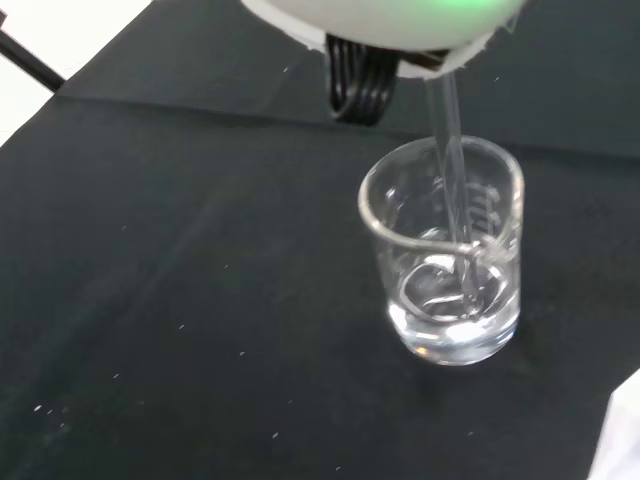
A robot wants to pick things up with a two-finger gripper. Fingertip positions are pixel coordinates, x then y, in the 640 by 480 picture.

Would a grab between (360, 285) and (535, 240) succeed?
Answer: Yes

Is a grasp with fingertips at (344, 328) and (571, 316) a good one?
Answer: No

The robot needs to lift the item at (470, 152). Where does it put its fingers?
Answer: [[354, 269], [543, 250]]

